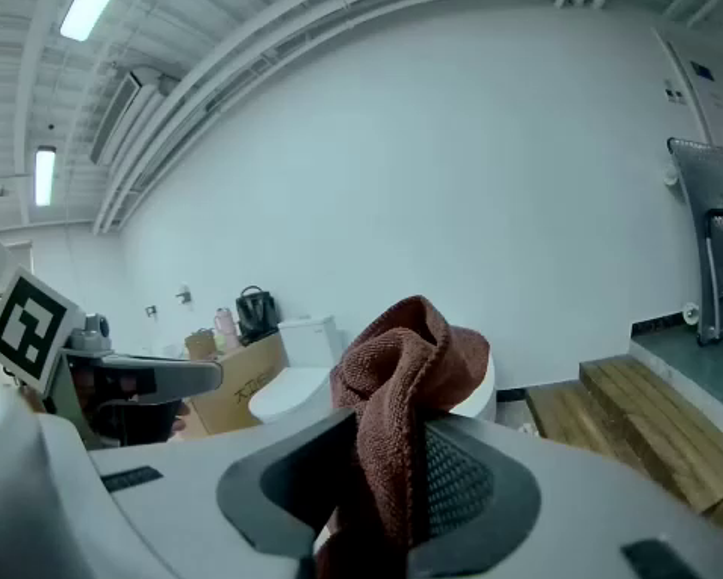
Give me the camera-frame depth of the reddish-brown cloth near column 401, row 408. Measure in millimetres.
83mm
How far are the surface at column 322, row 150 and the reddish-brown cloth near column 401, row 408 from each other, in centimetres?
156.2cm
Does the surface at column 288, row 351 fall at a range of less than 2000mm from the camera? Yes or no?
Yes
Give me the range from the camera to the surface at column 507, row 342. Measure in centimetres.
109.2cm
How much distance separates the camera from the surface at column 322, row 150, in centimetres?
131.3cm
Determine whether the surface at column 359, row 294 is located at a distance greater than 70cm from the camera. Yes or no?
Yes
